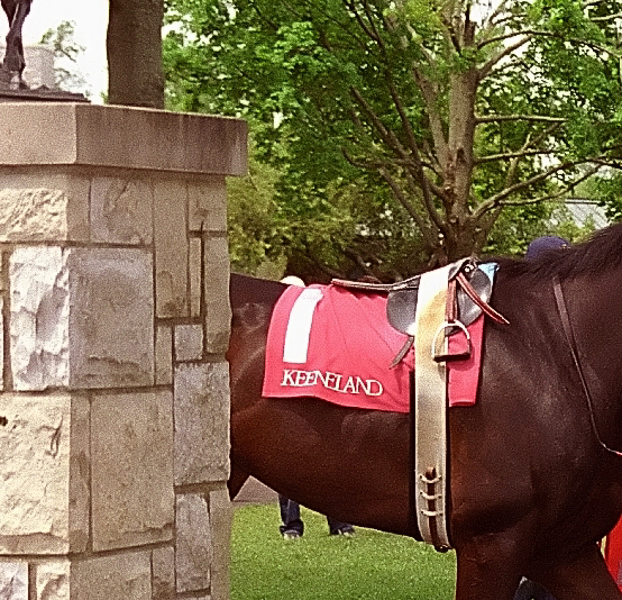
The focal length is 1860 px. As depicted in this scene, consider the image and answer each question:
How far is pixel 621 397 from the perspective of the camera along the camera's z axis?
22.8ft

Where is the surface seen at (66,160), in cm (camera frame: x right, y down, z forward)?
(-57, -32, 432)

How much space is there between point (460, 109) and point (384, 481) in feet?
88.7

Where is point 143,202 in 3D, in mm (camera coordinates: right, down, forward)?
(-416, -241, 4613)

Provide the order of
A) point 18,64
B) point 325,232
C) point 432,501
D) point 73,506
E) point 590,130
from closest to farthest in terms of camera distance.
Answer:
point 73,506
point 18,64
point 432,501
point 590,130
point 325,232

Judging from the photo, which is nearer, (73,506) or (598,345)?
(73,506)

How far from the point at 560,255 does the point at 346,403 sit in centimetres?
102

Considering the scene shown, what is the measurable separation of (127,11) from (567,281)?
10.5m

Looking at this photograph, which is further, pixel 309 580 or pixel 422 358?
pixel 309 580

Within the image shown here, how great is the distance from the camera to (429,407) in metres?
6.99

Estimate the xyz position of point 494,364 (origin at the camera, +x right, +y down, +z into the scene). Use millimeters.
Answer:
(689, 242, 6992)

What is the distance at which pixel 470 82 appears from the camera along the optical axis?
33.8 metres

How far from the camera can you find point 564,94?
34330mm

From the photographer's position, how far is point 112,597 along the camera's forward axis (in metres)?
4.52

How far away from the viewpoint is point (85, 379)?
4.40 metres

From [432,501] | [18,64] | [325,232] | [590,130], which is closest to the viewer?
[18,64]

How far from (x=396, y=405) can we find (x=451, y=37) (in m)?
26.6

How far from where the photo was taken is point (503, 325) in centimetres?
708

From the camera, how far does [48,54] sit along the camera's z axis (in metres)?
21.0

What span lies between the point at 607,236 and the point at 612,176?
28859mm

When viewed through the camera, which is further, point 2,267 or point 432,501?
point 432,501

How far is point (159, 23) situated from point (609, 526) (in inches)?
430

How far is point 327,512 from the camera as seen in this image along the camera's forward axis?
301 inches
